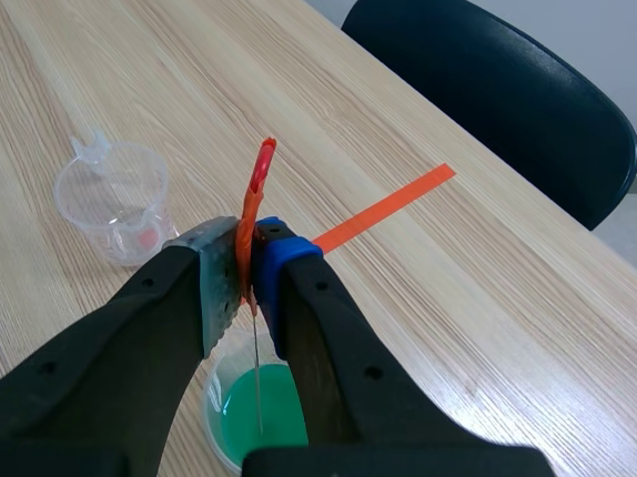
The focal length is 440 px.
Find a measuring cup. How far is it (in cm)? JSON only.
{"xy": [110, 192], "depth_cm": 45.8}
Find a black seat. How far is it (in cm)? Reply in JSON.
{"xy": [515, 95], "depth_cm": 52.5}
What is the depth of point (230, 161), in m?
0.494
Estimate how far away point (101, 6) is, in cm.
64.5
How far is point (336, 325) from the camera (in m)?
0.077
